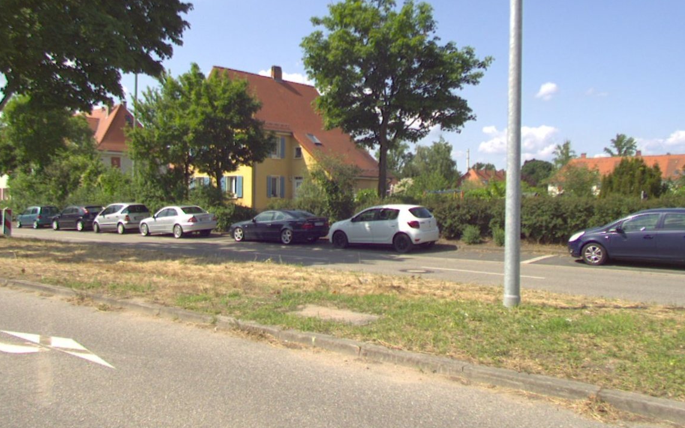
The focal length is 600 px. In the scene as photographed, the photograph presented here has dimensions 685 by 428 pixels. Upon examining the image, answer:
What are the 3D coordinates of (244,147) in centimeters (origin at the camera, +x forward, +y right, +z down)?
(3219, -534, -353)

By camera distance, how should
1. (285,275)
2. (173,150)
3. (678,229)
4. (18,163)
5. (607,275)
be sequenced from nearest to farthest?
(285,275)
(607,275)
(678,229)
(173,150)
(18,163)

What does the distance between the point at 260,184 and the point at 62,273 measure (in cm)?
3076

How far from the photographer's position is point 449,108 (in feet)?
78.9

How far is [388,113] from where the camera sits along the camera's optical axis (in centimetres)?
2353

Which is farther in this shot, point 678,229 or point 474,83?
point 474,83

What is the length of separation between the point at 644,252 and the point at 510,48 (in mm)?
10483

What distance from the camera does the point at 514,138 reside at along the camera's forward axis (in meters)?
6.95

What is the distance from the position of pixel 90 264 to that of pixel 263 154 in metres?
21.8

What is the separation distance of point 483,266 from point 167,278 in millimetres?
8324

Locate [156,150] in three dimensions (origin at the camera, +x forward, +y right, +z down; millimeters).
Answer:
(31734, -10072, -3347)

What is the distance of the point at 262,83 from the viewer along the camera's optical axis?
1779 inches

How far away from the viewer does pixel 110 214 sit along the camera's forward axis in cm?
3010

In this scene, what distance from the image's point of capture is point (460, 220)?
70.7 feet

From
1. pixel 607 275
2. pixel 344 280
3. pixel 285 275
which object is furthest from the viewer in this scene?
pixel 607 275

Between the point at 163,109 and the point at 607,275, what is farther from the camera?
the point at 163,109

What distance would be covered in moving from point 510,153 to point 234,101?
24.4 m

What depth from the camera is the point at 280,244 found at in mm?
22883

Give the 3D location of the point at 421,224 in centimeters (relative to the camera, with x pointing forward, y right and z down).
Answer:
(1963, 256, 31)

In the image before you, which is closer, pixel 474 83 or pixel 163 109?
pixel 474 83

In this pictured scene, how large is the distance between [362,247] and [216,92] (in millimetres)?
13007

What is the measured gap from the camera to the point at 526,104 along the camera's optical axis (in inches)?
279

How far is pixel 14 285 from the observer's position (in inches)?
371
